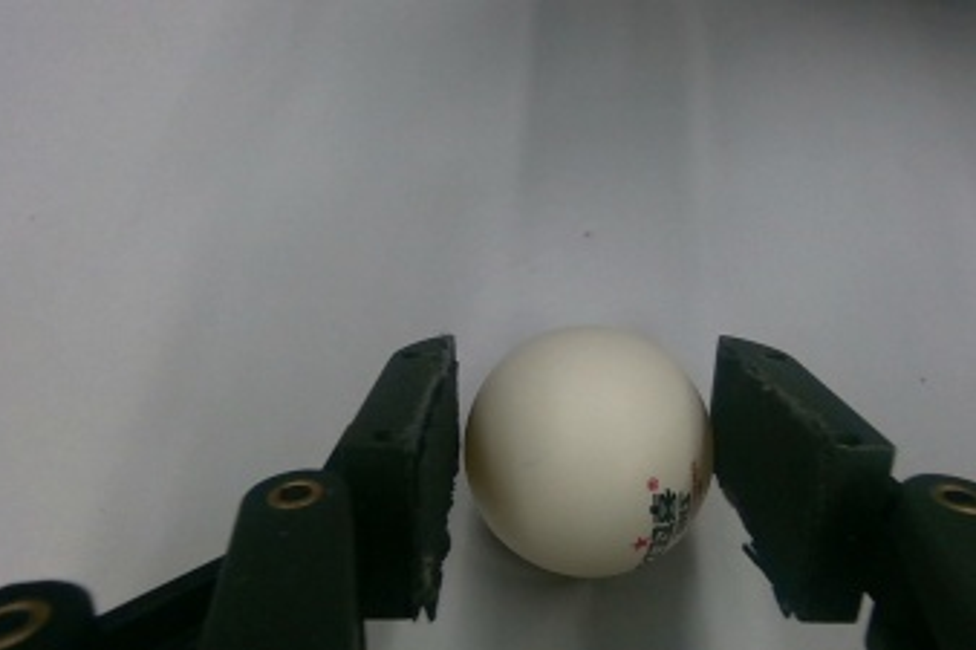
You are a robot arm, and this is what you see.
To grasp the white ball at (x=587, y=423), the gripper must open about 3.3 centimeters.
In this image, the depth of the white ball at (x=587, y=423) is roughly 7.7 centimeters.
